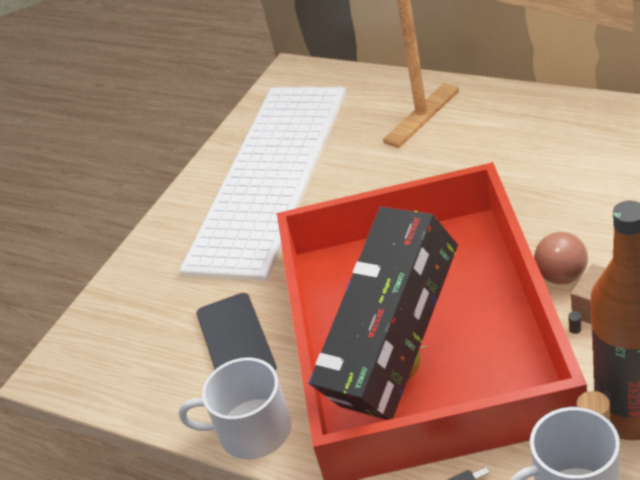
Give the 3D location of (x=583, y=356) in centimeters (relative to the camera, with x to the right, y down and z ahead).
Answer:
(31.0, 13.7, 127.8)

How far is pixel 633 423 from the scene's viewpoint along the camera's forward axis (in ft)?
3.805

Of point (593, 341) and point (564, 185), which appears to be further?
point (564, 185)

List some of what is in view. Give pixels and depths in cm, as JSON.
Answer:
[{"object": "keyboard", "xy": [264, 185], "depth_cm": 160.6}, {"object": "cap", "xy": [574, 322], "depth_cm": 129.1}]

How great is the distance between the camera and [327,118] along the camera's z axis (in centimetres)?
170.6

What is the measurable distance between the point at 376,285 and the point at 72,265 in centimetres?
178.2

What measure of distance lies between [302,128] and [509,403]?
2.230ft

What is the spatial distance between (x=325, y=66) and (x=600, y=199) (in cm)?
57.8

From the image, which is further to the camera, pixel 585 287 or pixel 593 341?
pixel 585 287

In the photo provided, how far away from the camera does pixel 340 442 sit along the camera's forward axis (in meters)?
1.163

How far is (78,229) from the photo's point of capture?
294.2cm

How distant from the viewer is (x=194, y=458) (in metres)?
1.277

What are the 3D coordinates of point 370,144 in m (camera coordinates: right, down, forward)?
(0.077, -0.146, 1.659)

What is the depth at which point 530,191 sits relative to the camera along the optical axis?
1.510m

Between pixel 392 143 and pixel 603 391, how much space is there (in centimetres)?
60.6

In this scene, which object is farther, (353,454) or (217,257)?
(217,257)

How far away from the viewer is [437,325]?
135.4cm

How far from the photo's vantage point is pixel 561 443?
1.132 m
